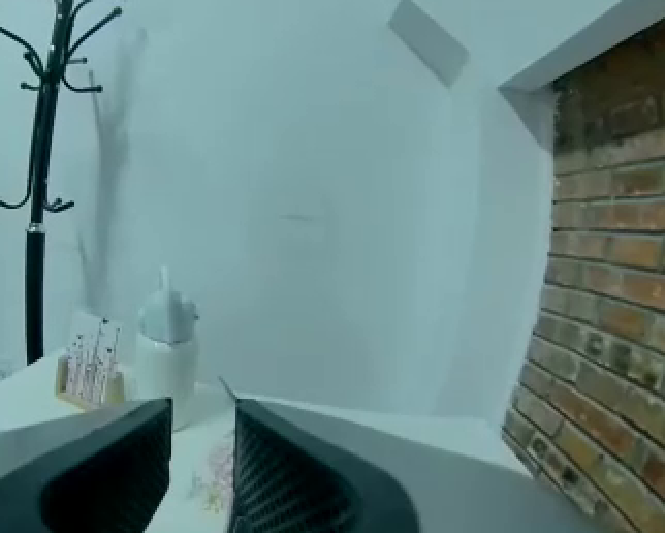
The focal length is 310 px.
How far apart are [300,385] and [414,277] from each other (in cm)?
41.0

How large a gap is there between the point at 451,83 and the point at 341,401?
878 mm

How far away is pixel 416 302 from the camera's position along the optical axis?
33.82 inches

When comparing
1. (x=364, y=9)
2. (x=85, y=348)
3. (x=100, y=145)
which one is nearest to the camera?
(x=85, y=348)

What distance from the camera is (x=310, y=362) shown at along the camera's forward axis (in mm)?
844

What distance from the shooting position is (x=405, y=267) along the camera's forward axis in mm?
850

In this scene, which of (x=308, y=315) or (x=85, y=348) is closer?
(x=85, y=348)

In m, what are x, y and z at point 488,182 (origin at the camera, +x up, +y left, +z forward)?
(0.172, -0.346, 0.697)

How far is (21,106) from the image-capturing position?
595 mm

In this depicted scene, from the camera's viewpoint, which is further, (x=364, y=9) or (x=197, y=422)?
(x=364, y=9)

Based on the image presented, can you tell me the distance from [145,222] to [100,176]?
20.5 cm

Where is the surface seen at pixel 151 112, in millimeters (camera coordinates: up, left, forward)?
(433, 466, 694)

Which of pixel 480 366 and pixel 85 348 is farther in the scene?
pixel 480 366

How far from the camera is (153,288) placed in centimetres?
75.4

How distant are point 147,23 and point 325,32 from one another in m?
0.53

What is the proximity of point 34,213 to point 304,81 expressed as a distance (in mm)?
770

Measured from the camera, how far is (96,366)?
12.80 inches

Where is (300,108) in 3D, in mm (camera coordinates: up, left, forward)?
(405, 61, 762)

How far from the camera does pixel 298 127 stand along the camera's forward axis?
767 mm

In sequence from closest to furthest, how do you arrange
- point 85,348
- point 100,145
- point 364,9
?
point 85,348, point 100,145, point 364,9

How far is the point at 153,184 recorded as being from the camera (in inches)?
28.35

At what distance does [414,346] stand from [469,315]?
20.0 centimetres

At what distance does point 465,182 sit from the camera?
0.73 metres
